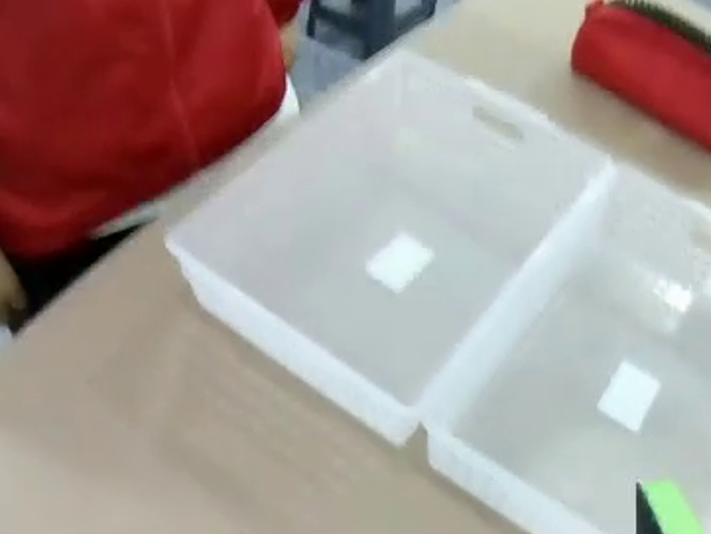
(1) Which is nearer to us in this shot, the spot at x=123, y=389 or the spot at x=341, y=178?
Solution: the spot at x=123, y=389
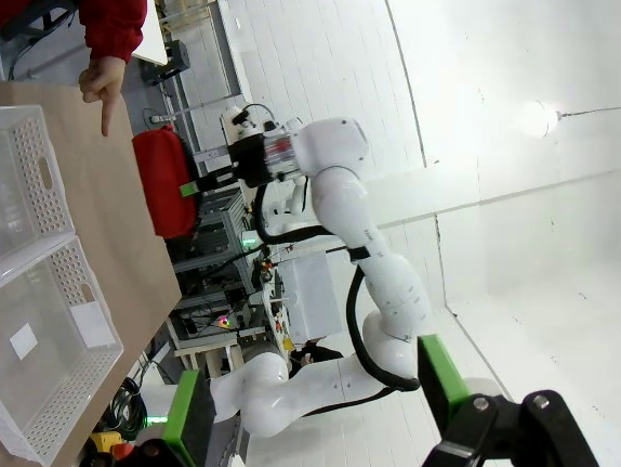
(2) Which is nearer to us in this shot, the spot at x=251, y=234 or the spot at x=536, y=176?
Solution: the spot at x=251, y=234
